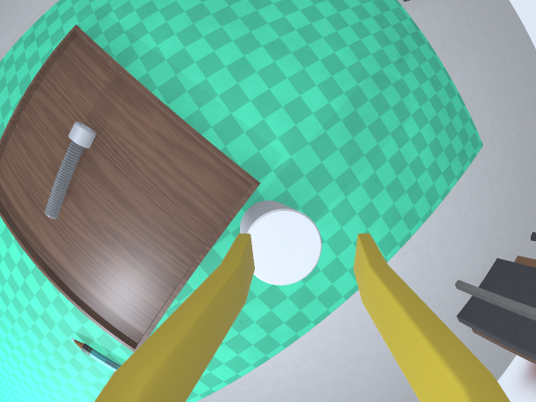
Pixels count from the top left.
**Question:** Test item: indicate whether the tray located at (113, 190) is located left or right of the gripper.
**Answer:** left

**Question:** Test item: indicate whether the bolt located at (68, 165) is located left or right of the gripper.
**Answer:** left

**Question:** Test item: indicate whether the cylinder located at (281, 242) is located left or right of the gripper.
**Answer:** left

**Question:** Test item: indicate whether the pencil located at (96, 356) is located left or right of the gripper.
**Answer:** left

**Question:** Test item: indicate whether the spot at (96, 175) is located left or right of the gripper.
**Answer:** left

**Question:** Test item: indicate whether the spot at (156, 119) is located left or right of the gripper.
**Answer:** left

